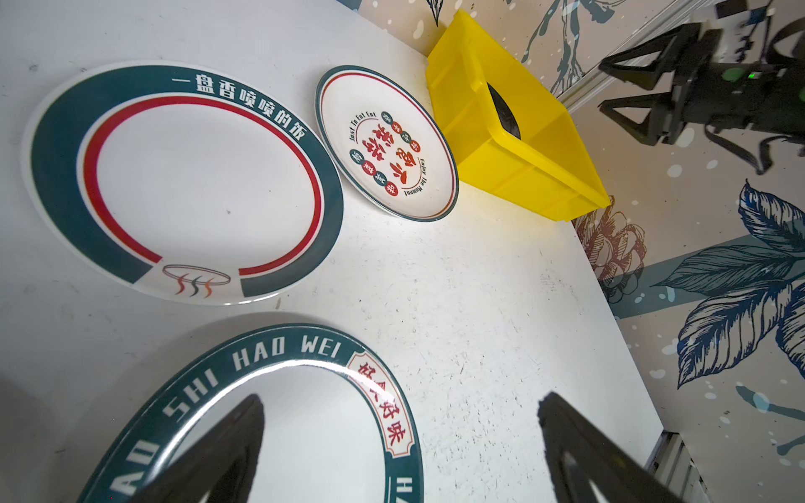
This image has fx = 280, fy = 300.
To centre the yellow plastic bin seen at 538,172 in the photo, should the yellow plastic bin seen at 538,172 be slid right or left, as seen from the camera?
left
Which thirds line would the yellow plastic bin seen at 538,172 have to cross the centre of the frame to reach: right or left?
left
